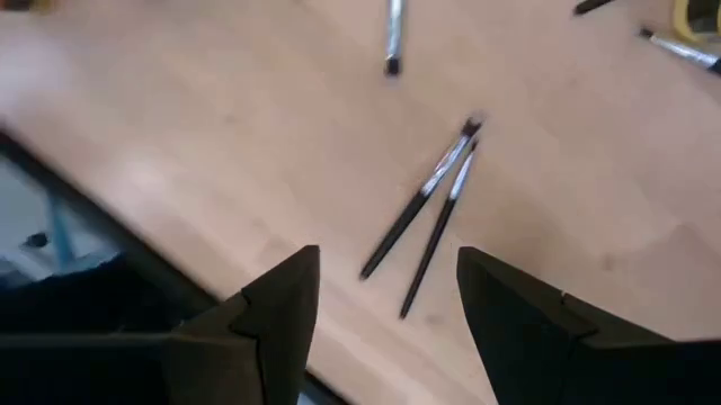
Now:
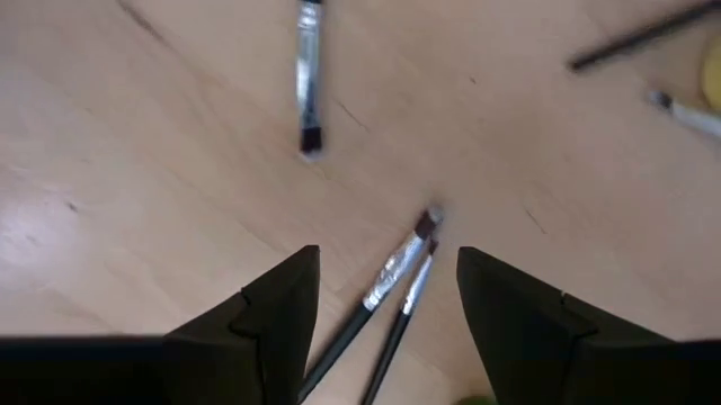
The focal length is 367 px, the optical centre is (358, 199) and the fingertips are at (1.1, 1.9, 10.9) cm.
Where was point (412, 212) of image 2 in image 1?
[459, 120]
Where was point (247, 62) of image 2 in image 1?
[355, 14]
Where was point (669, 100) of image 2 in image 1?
[650, 34]
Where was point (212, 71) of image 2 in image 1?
[331, 22]
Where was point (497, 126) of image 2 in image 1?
[522, 56]
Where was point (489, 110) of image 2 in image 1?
[517, 45]
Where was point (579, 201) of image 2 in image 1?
[582, 114]
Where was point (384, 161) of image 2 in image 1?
[442, 83]
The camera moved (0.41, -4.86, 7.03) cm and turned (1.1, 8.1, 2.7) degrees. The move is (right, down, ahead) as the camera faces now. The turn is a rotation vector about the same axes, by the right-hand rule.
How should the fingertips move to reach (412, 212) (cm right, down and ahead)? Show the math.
Match in image 1: (459, 120)
Lens distortion: small
With the camera's turn undone = (459, 120) rotated by (-1.1, -8.1, -2.7) degrees = (401, 126)
Disparity in y = 126 - 212 = -86 px
Pixels from centre = 126 - 199 = -73 px
Depth = (focal length * move down - pixels from centre * move ahead) / disparity = (367 * (-4.86) - (-73) * 7.03) / (-86) = (-1783.62 - (-513.19)) / (-86) = -1270.43 / (-86) = 14.8 cm
Right of the camera = (x - centre x) * depth / focal length = (412 - 358) * 14.8 / 367 = 2.2 cm
Down from the camera = (y - centre y) * depth / focal length = (212 - 199) * 14.8 / 367 = 0.5 cm
From the fingertips = (right, down, depth) - fingertips = (2.2, 0.5, 14.8) - (1.1, 1.9, 10.9) = (1.1, -1.4, 3.9) cm
Between the fingers? no
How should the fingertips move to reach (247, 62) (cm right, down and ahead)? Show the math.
Match in image 1: (355, 14)
Lens distortion: small
With the camera's turn undone = (355, 14) rotated by (-1.1, -8.1, -2.7) degrees = (294, 22)
Disparity in x = 294 - 247 = 47 px
Pixels from centre = 294 - 358 = -64 px
Depth = (focal length * move right - pixels from centre * move ahead) / disparity = (367 * 0.41 - (-64) * 7.03) / 47 = (150.47 - (-449.92)) / 47 = 600.39 / 47 = 12.8 cm
Right of the camera = (x - centre x) * depth / focal length = (247 - 358) * 12.8 / 367 = -3.9 cm
Down from the camera = (y - centre y) * depth / focal length = (62 - 199) * 12.8 / 367 = -4.8 cm
From the fingertips = (right, down, depth) - fingertips = (-3.9, -4.8, 12.8) - (1.1, 1.9, 10.9) = (-5.0, -6.7, 1.9) cm
Between the fingers? no
